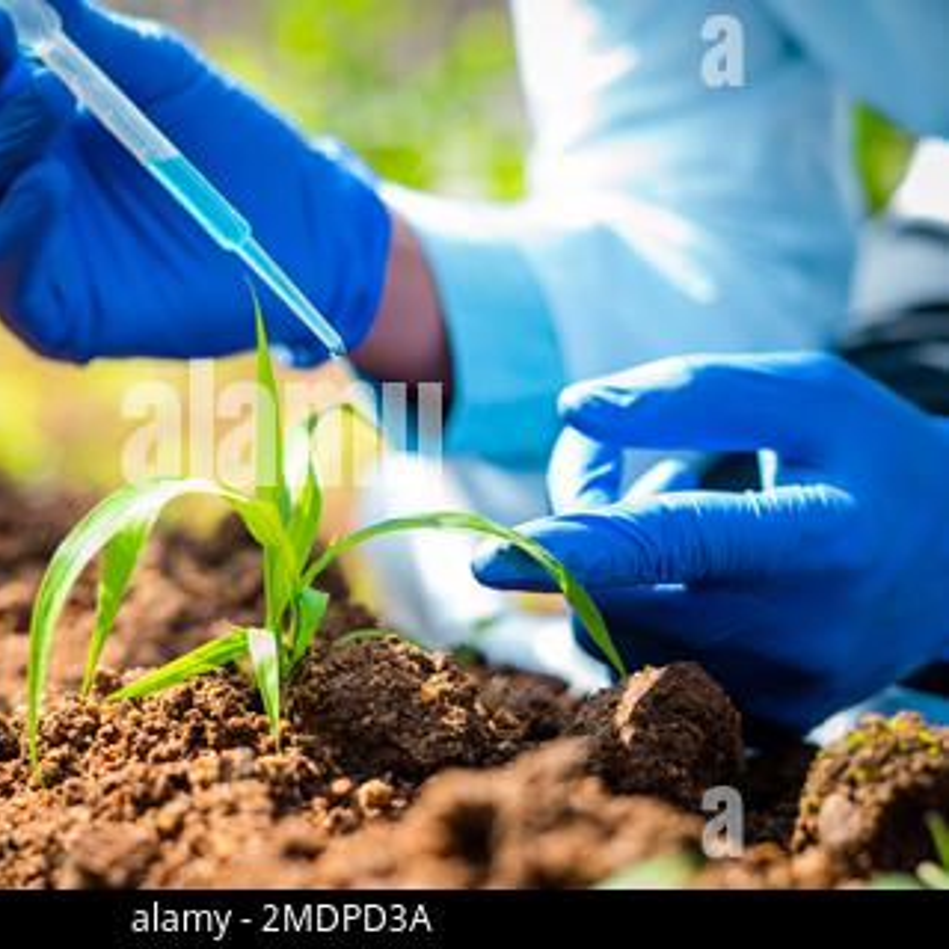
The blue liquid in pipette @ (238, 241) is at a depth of 75.5 cm.
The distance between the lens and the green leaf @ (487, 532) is 69.0 cm.
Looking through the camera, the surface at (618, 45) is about 102.8 cm away.
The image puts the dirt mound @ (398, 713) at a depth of 68.4 cm.
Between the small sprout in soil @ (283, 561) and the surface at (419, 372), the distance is 30.4 cm.
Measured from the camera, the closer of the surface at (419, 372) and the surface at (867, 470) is the surface at (867, 470).
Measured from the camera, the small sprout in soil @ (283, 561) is 69.6 cm away.
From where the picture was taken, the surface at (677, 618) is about 75.9 cm away.
